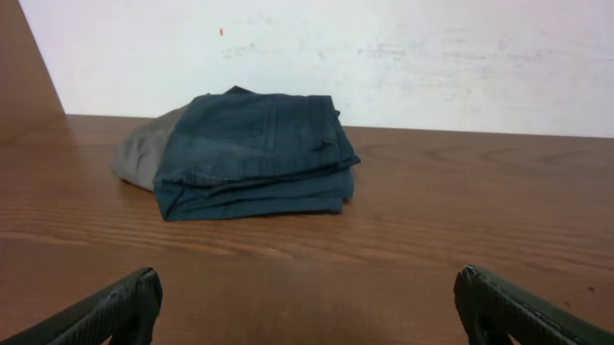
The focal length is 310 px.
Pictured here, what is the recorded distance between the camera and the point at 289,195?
1.222ft

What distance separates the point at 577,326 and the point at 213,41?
586 millimetres

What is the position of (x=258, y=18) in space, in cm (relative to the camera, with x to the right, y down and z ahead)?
(-8.4, -25.7, 51.4)

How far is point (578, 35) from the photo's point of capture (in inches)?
19.61

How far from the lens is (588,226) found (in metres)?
0.38

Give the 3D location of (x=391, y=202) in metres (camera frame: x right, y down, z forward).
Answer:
(0.107, 0.038, 0.404)

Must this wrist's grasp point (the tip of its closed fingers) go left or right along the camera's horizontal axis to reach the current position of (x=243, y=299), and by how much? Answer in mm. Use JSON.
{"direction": "left", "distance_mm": 58}

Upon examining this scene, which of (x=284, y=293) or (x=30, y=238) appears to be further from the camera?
(x=30, y=238)

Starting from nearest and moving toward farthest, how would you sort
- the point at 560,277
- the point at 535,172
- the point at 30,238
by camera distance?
the point at 560,277
the point at 30,238
the point at 535,172

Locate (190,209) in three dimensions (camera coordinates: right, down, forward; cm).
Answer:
(-13.9, 4.2, 36.5)

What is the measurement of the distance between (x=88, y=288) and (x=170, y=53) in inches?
16.70

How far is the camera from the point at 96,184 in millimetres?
423

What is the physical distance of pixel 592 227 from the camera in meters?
0.37

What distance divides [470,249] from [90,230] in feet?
1.38

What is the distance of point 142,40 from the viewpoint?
0.55 meters

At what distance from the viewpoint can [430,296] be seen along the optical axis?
28.4 centimetres

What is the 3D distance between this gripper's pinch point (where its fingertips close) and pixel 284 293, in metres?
0.20

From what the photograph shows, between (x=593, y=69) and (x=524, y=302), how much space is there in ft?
2.17

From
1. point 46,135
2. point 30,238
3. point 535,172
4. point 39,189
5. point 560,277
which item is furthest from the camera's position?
point 46,135

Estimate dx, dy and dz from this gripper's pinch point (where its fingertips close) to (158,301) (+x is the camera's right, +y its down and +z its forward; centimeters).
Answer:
(-4.6, 0.6, 0.1)

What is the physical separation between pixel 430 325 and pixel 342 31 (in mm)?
448

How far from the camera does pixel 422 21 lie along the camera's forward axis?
1.645 ft

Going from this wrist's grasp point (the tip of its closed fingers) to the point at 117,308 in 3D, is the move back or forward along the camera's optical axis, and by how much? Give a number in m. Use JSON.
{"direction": "back", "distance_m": 0.020}

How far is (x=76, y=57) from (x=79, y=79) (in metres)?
0.04

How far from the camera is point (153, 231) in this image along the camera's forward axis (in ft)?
1.14

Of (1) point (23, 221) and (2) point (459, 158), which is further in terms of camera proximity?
(2) point (459, 158)

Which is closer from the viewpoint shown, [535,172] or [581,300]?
[581,300]
